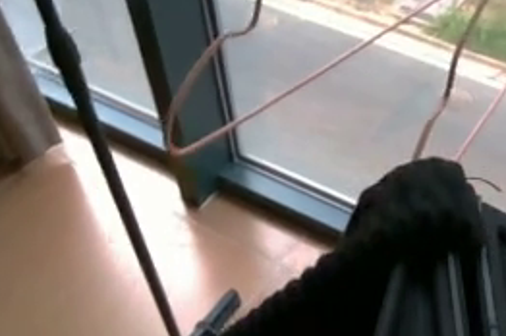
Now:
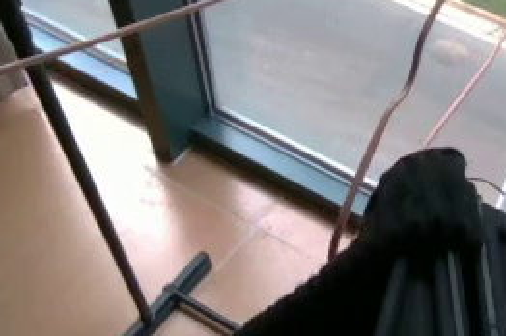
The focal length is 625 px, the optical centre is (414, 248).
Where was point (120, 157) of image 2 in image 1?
[150, 204]
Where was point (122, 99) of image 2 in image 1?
[152, 151]
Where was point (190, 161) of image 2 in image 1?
[216, 205]
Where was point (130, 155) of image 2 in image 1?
[160, 202]
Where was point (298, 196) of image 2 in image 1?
[320, 233]
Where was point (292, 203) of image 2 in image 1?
[315, 241]
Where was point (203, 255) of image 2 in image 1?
[233, 293]
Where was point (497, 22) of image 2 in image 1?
[500, 67]
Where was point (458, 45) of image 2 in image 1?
[463, 91]
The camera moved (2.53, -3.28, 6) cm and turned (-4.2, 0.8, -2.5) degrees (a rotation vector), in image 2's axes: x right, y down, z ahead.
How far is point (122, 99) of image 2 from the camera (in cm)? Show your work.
Same point in image 1: (152, 151)
Lens distortion: small
Without the rotation = (152, 151) rotated by (4.2, -0.8, 2.5) degrees = (143, 91)
Disparity in x = 143 - 122 = 21 px
Pixels from centre = 143 - 414 = -271 px
Depth = (focal length * move right - pixels from centre * move ahead) / disparity = (625 * 2.53 - (-271) * 6) / 21 = (1581.25 - (-1626)) / 21 = 3207.25 / 21 = 152.7 cm
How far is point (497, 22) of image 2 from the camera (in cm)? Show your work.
Same point in image 1: (500, 67)
Lens distortion: small
Without the rotation = (500, 67) rotated by (4.2, -0.8, 2.5) degrees = (502, 20)
Disparity in x = 502 - 497 = 5 px, too small to triangulate
Depth by eye: about 111.1 cm
